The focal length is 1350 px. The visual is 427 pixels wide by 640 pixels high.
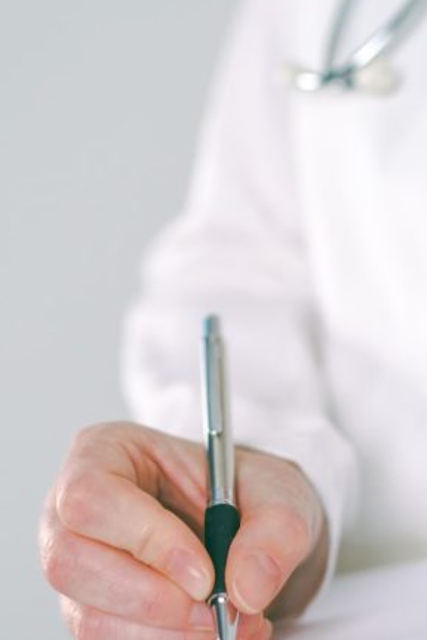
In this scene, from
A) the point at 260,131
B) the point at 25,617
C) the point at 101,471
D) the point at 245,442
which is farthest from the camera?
the point at 25,617

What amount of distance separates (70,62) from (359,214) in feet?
1.99

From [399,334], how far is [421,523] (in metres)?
0.11

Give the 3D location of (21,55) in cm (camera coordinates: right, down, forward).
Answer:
(-18, -25, 131)

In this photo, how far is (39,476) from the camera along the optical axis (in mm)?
1348

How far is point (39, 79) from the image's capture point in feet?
4.32

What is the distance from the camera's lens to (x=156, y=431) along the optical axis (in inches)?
25.1

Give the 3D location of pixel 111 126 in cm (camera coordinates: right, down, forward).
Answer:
(-10, -19, 133)

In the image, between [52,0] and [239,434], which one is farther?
[52,0]

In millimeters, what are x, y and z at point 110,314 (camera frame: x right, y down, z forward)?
(-102, -4, 1351)

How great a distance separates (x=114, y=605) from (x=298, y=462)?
0.15 m

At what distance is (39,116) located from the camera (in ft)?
4.34

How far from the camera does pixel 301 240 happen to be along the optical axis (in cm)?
90

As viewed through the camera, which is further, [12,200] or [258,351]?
[12,200]

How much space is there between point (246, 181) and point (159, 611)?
0.43 metres

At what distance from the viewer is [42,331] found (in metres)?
1.35

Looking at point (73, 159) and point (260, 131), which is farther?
point (73, 159)

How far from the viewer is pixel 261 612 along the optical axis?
1.83 ft

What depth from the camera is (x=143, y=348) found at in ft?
2.76

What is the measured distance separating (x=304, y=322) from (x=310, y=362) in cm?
4

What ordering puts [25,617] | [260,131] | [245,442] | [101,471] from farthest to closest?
[25,617] > [260,131] > [245,442] > [101,471]

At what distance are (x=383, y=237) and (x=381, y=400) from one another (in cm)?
9

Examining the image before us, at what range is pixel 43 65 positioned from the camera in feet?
4.32
